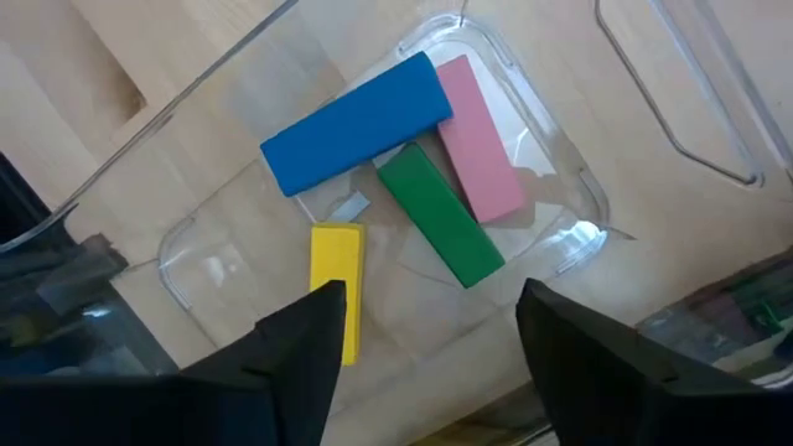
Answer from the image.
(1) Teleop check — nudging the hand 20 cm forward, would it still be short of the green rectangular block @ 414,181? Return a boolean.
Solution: false
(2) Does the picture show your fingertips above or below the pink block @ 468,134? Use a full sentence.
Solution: In the picture, the fingertips are below the pink block @ 468,134.
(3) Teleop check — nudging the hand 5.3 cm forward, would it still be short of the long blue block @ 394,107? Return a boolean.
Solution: true
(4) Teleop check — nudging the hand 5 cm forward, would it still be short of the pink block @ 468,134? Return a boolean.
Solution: true
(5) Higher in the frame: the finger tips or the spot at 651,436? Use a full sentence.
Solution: In the frame, the finger tips appear higher than the spot at 651,436.
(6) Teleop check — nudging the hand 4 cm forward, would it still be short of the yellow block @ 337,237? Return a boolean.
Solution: true
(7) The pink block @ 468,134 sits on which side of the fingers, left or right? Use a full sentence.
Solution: Aligning the TCP with the pink block @ 468,134 requires a shift to the right.
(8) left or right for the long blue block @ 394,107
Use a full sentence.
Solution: To line up with the long blue block @ 394,107, the gripper must shift left.
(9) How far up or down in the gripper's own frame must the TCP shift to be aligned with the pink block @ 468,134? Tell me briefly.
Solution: It's 3.0 cm up in the gripper's frame.
